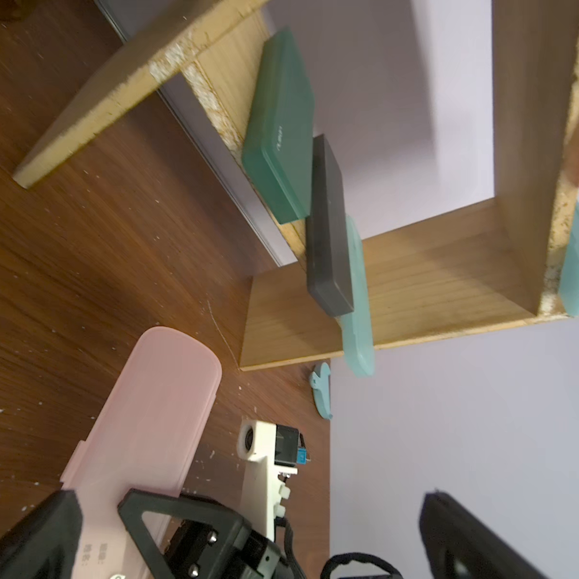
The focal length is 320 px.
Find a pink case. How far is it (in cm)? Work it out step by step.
Location: (136, 451)
Endpoints: (87, 439), (183, 479)
Size in the image = √((183 − 87)² + (479 − 439)²) = 104 px
Real size ≈ 7.8 cm
Depth = focal length × real size ÷ size in the image = 320 × 7.8 ÷ 104 = 24.0 cm
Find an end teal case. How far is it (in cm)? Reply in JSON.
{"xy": [277, 139], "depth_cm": 24.3}
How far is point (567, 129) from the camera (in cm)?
21.8
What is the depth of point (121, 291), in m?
0.387
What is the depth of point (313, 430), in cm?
80.8
